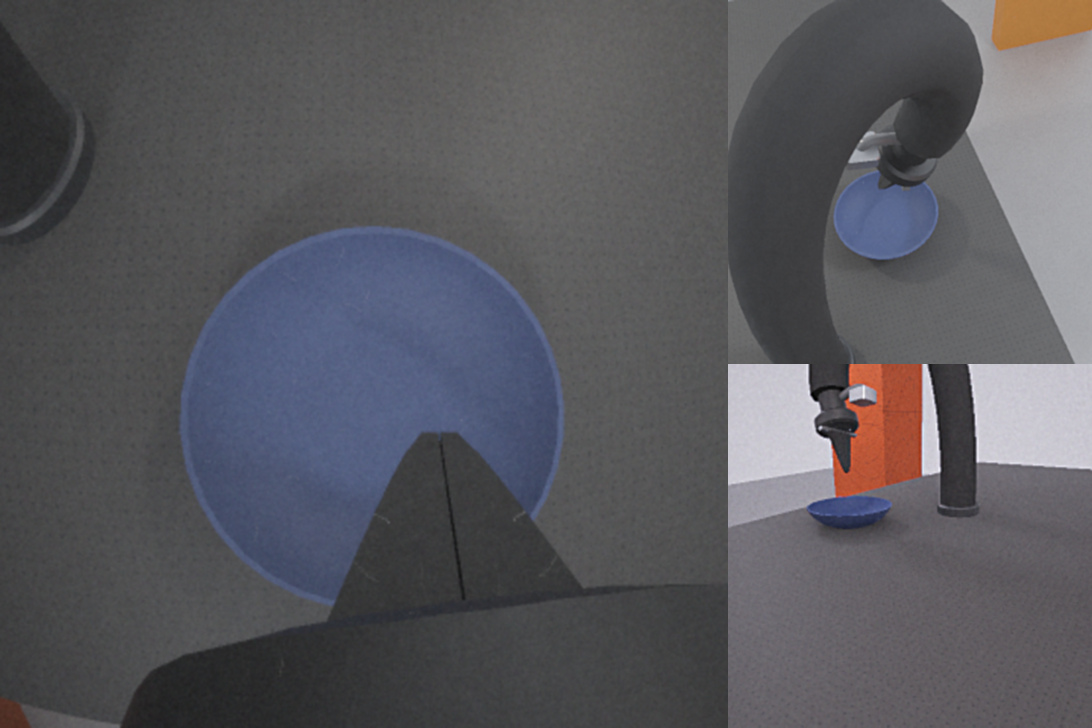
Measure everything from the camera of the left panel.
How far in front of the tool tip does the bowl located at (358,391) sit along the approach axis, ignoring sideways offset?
Still 8.8 cm.
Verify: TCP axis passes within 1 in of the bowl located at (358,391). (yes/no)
no
